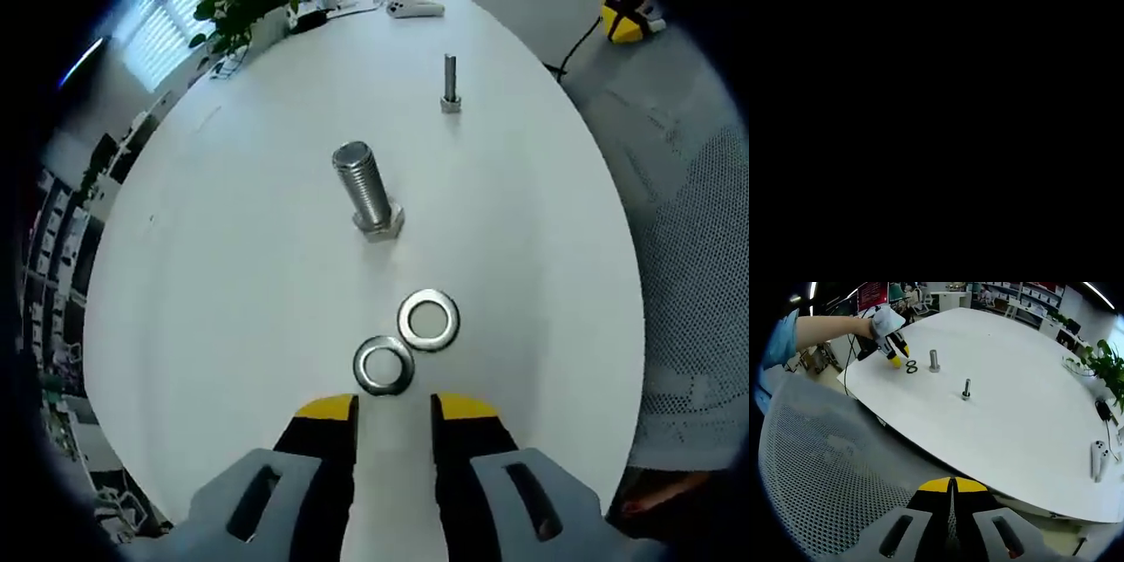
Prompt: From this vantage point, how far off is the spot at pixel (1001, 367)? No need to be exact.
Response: The camera is 0.36 m from the spot at pixel (1001, 367).

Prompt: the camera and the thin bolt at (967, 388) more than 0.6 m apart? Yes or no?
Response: no

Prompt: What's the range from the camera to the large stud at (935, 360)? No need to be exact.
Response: Somewhere near 0.33 m.

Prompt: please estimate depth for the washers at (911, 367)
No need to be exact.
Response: Close to 0.39 m.

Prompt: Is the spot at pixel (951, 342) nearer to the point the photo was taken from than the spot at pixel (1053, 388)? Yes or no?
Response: no

